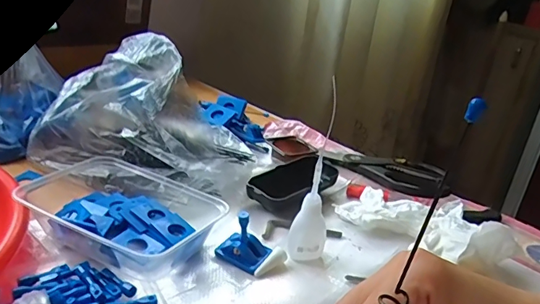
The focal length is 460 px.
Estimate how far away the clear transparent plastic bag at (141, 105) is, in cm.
52.3
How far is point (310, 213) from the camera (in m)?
0.398
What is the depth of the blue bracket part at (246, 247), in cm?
41.0
